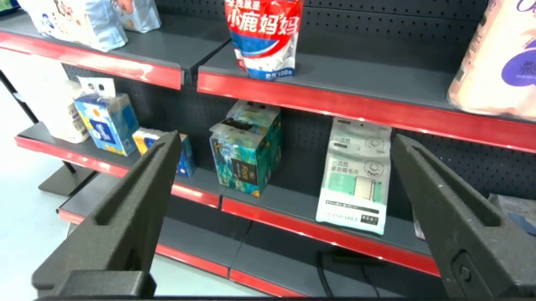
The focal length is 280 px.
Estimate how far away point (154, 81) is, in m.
0.54
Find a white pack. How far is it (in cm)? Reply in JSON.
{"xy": [356, 175], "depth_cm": 71.7}
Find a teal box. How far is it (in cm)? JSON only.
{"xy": [245, 147], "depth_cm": 65.8}
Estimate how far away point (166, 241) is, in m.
1.01
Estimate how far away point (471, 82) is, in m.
0.40
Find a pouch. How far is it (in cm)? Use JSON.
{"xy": [261, 38], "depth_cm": 45.6}
